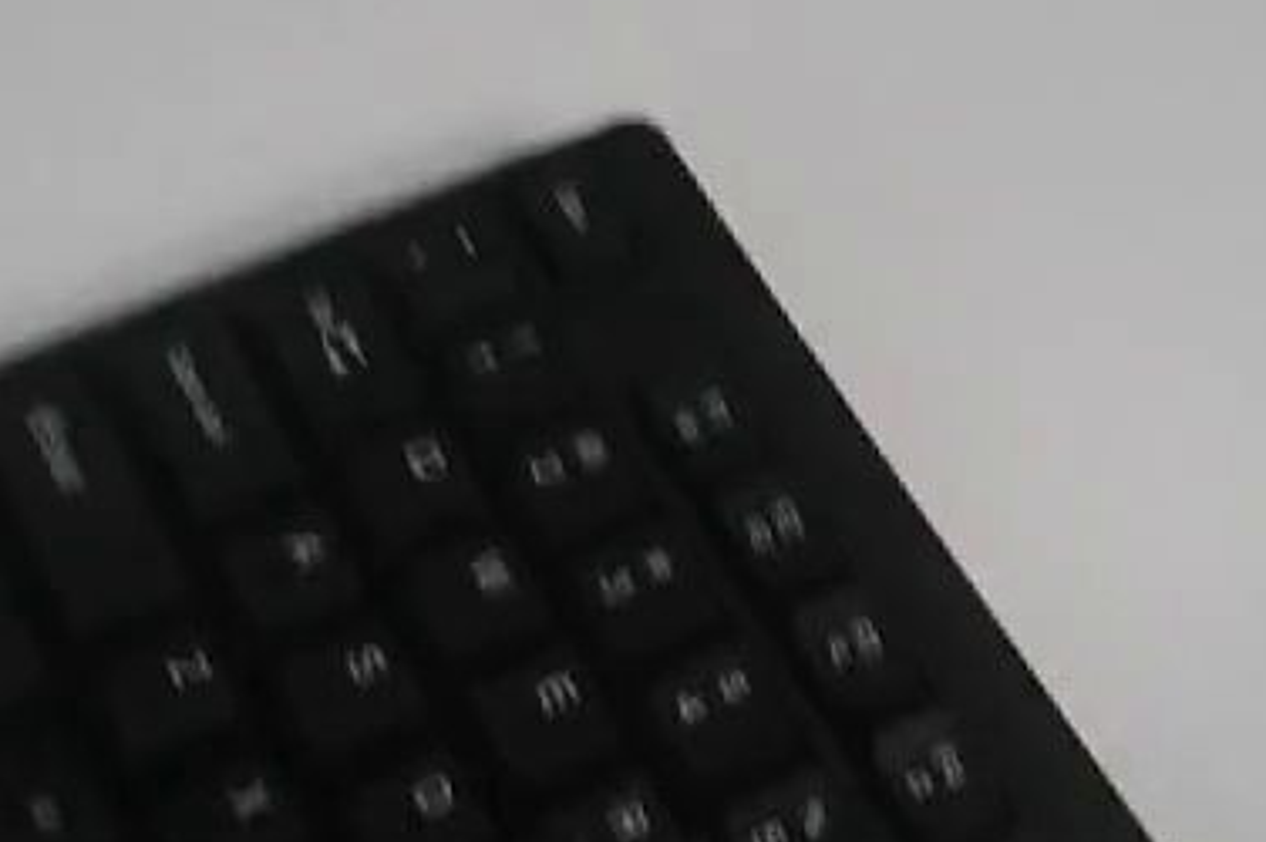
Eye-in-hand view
Tapping the key at pixel (92, 533) on its left edge sends it which way, toward the centre or away from the centre of the image?
a. away from the centre b. toward the centre
b.
Which way should the key at pixel (92, 533) slide to get closer to the centre of the photo, left or right?
a. right b. left
a.
If the photo were mistakenly rotated 180 degrees and then flipped left-to-right, which side of centre would the keyboard at pixel (173, 651) be on, left or right?
a. left b. right
a.
